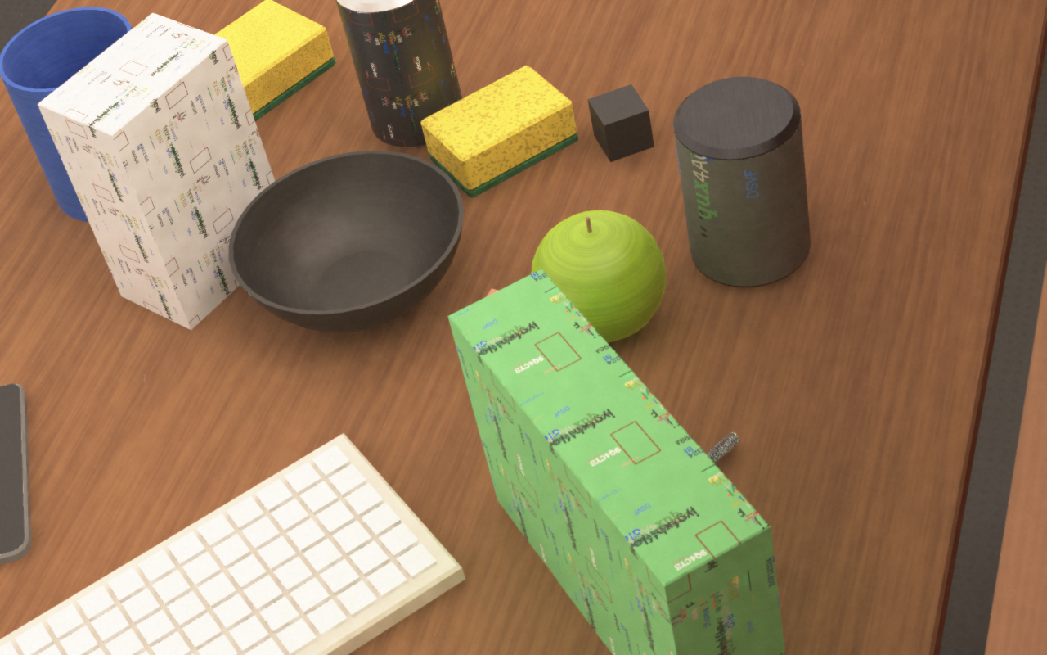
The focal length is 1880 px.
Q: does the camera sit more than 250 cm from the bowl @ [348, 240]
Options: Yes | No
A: No
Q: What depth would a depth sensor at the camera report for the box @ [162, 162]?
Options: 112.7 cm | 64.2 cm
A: 112.7 cm
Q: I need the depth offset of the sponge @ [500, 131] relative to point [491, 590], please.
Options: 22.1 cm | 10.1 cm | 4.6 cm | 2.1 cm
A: 22.1 cm
